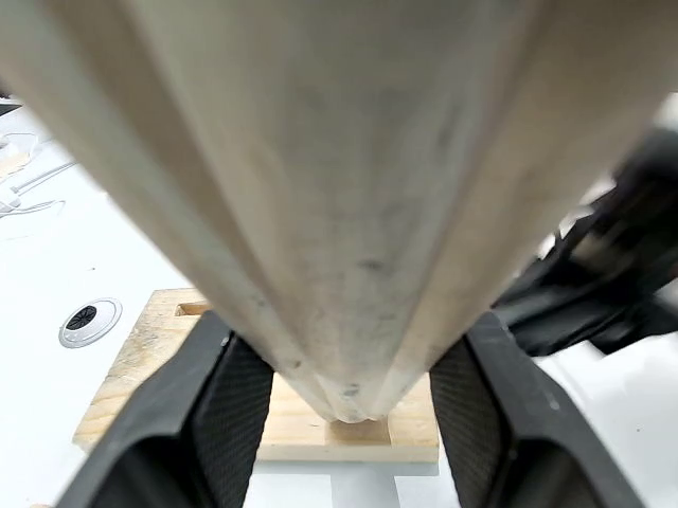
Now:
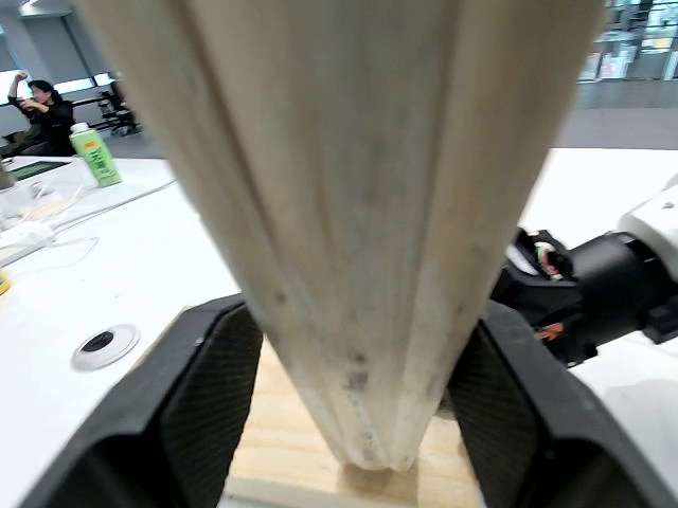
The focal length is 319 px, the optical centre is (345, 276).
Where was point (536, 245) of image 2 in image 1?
hidden
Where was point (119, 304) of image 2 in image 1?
[96, 276]
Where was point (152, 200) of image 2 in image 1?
hidden
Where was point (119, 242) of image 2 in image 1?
[86, 206]
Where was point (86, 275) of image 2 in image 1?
[58, 245]
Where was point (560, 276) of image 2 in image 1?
hidden
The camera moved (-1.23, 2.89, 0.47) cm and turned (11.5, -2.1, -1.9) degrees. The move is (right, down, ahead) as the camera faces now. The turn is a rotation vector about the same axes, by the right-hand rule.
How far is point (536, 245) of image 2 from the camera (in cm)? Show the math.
Same point in image 1: hidden, so can't triangulate
Depth by eye: about 16.7 cm
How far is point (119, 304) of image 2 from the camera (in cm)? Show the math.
Same point in image 1: (96, 276)
Lens distortion: small
Corrected for the turn = (96, 276) rotated by (-11.5, 2.1, 1.9) degrees = (109, 332)
Disparity in y = 332 - 304 = 28 px
Pixels from centre = 332 - 276 = 56 px
Depth = (focal length * move down - pixels from centre * move ahead) / disparity = (319 * 2.89 - 56 * 0.47) / 28 = (921.91 - 26.32) / 28 = 895.59 / 28 = 32.0 cm
